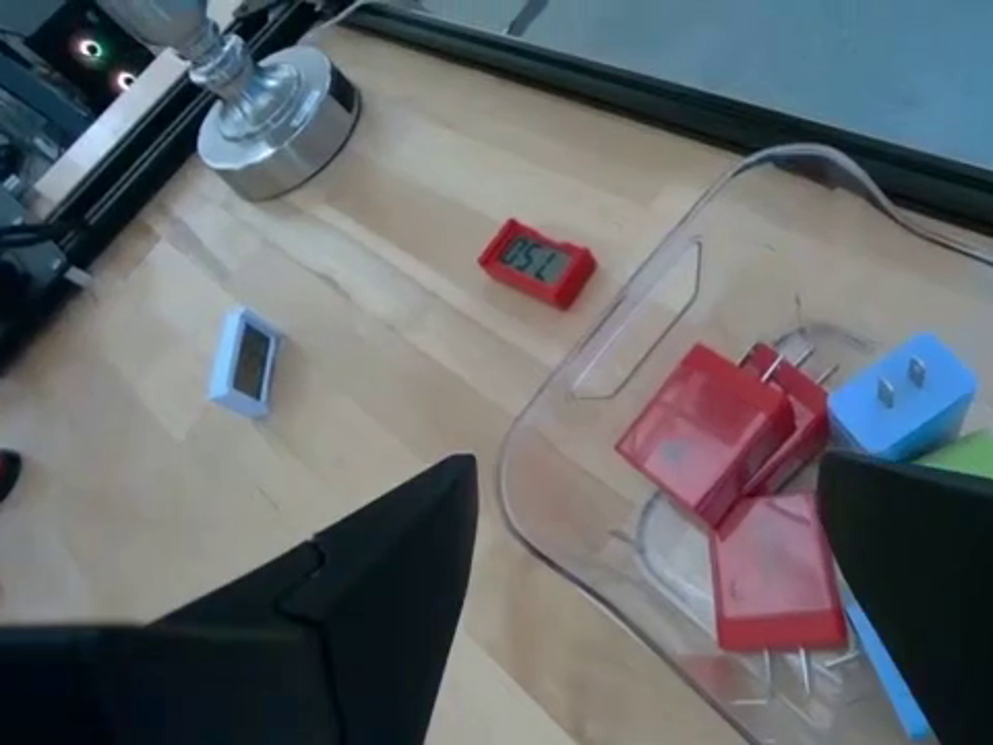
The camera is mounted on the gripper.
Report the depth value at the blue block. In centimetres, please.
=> roughly 23.5 cm
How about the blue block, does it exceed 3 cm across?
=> yes
